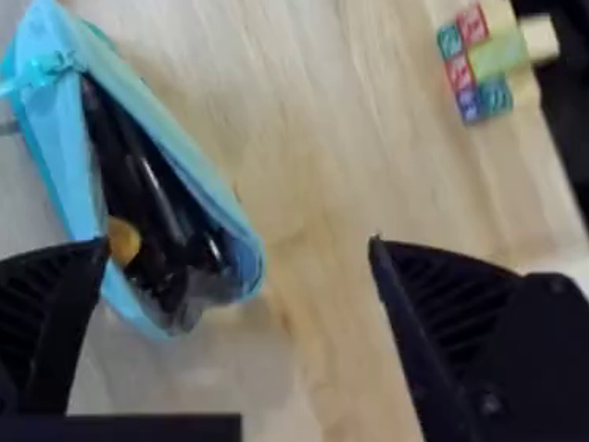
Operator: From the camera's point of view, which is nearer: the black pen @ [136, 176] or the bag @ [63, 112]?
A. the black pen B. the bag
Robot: B.
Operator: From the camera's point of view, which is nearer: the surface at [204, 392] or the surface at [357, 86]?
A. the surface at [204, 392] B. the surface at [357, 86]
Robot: A.
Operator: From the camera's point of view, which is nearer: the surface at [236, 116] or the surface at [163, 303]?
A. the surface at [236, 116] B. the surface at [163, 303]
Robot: B.
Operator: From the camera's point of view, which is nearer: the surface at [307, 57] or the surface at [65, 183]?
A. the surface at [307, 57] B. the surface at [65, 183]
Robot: B.
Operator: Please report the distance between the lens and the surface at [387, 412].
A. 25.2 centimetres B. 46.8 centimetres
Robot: B.
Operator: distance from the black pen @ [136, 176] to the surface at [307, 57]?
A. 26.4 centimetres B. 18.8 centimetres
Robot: B.
